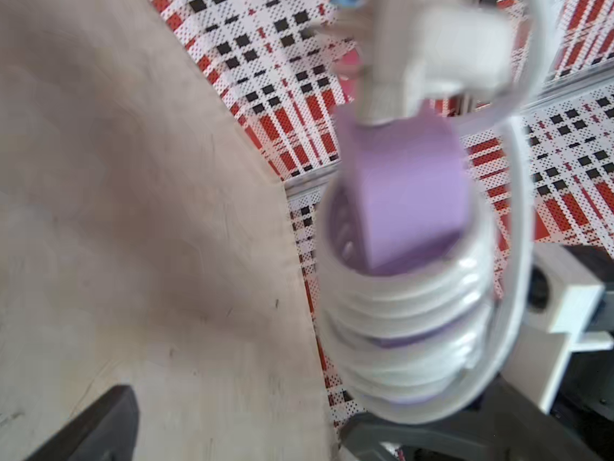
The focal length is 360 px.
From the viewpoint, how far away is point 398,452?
202 millimetres

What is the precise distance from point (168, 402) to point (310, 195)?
26.65 inches

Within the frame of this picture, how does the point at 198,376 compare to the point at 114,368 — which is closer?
the point at 114,368

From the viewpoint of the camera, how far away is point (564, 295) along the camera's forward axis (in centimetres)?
16.1

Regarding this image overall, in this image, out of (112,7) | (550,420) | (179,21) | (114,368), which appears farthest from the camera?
(179,21)

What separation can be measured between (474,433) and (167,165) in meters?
0.324

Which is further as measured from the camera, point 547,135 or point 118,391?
point 547,135

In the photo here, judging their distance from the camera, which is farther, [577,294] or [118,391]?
[577,294]

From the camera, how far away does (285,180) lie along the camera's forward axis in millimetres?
911

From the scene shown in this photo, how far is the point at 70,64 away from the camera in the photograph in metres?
0.266

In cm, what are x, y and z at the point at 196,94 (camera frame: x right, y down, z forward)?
(-15.2, -17.6, 49.0)

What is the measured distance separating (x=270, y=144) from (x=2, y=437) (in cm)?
68.6

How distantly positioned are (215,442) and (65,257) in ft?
0.618

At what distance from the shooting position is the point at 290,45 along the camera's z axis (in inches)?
23.64

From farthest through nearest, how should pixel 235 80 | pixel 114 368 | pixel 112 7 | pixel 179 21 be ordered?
pixel 235 80 > pixel 179 21 > pixel 112 7 > pixel 114 368

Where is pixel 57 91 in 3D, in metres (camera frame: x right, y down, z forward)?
(-0.173, -0.091, 0.247)

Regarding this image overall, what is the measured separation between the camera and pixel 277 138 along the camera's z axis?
30.91 inches

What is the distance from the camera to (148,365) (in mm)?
264

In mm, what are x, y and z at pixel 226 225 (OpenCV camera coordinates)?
(-103, -7, 468)

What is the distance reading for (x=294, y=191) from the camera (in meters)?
0.915

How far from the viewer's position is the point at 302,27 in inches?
22.71

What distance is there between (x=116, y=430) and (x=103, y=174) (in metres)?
0.222

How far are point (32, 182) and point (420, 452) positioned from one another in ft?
0.837
